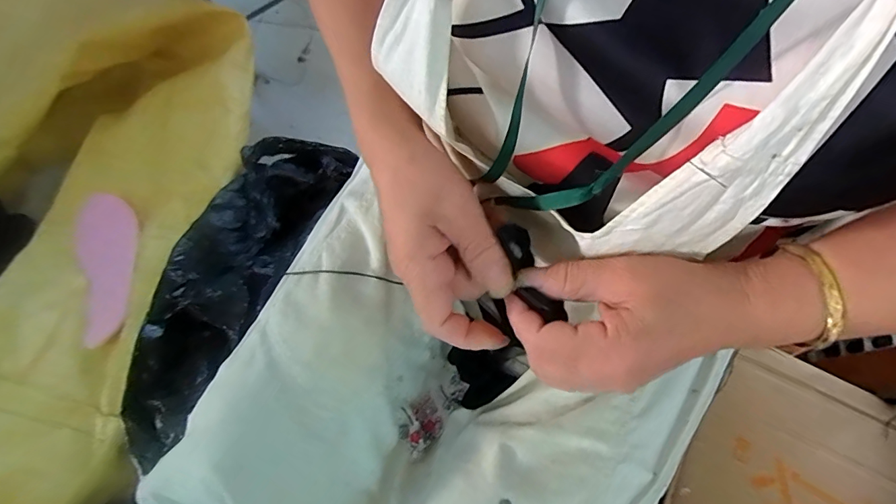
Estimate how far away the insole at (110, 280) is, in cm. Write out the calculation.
Endpoints: (104, 193), (104, 343)
Actual span ≈ 23.8 cm
Apparent span = 343 - 193 = 150 px
Focal length ≈ 450 px
Distance from the camera = focal length × actual span / apparent span = 450 × 23.8 / 150 = 71.4 cm
